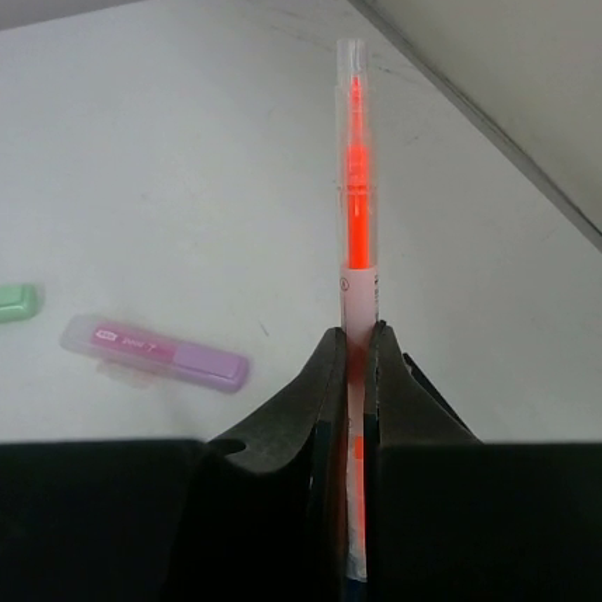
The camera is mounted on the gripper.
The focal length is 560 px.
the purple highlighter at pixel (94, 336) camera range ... 34.9 centimetres
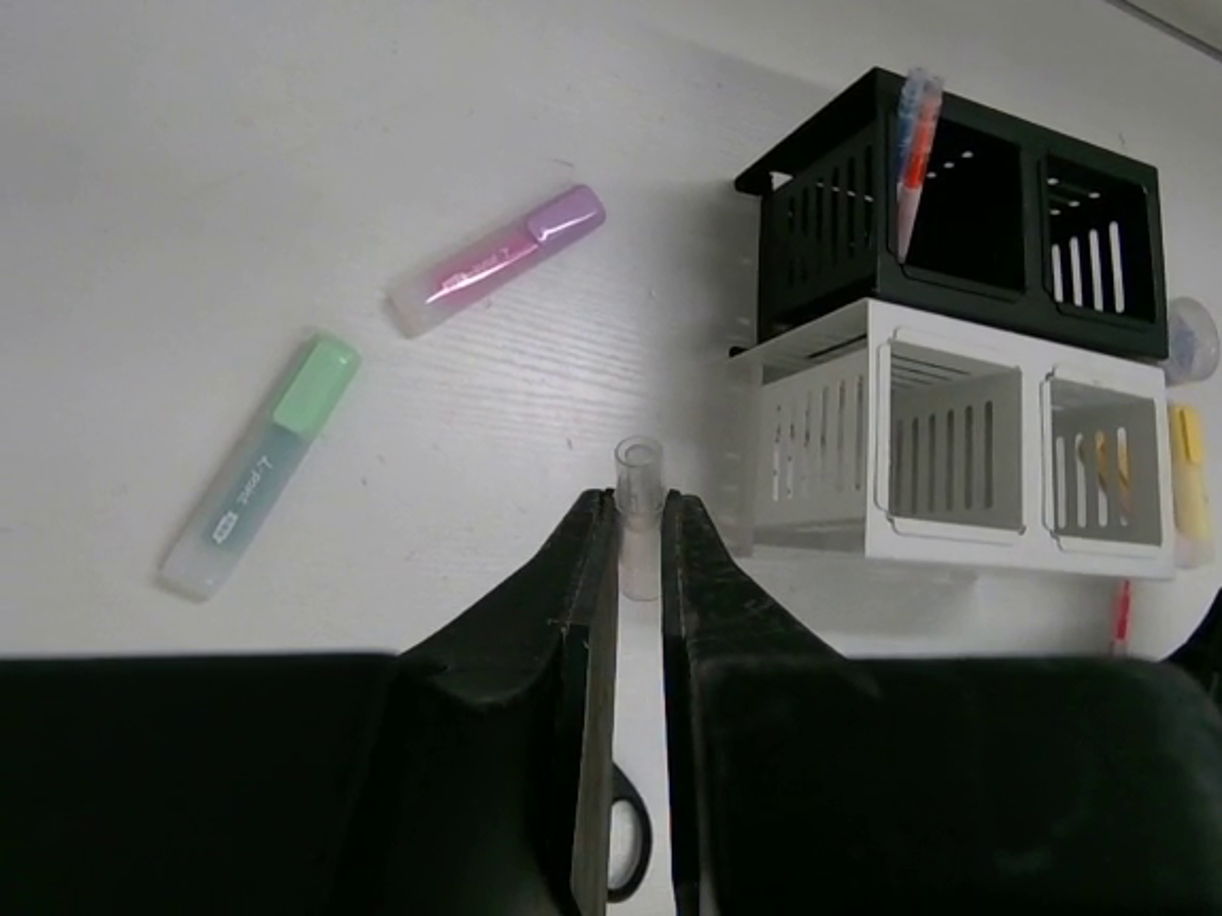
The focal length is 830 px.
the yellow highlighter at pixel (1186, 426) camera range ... 60.0 centimetres
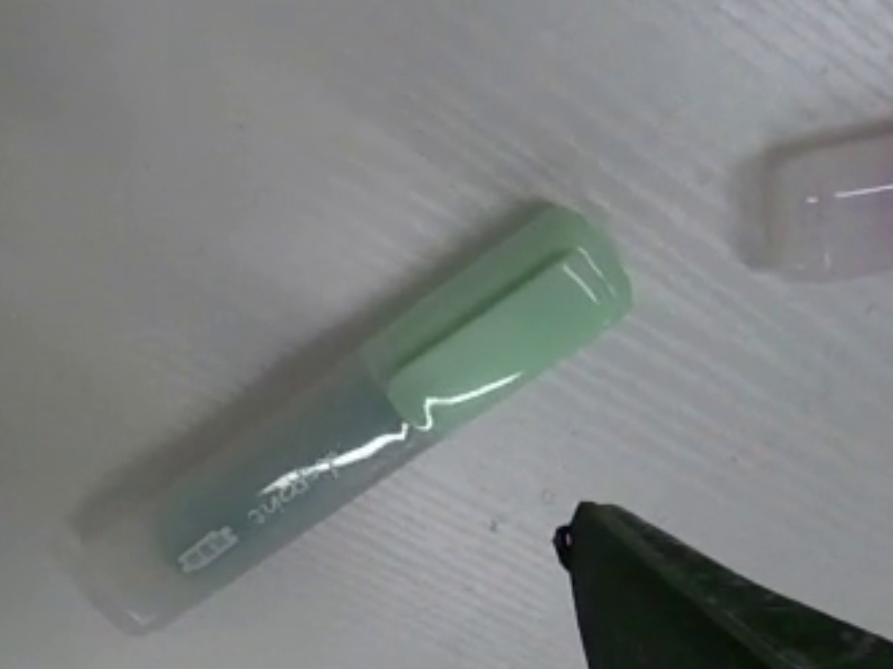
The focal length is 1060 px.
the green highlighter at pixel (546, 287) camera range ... 17.7 centimetres
